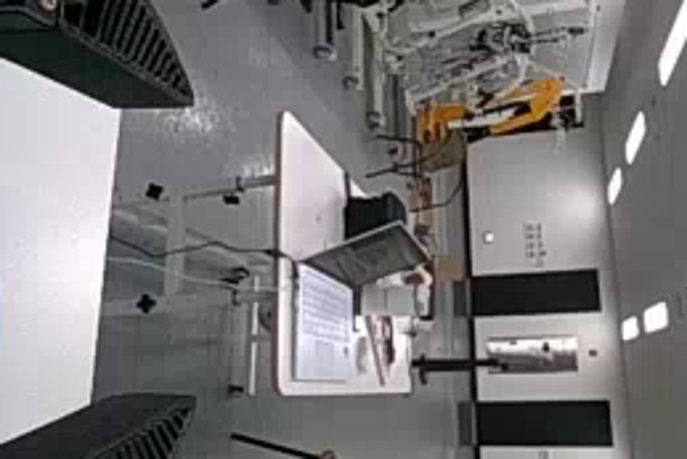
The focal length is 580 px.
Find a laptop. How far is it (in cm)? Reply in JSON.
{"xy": [385, 253], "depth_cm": 133.6}
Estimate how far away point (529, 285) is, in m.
8.649
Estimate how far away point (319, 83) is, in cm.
353.9
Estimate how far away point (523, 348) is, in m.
8.741
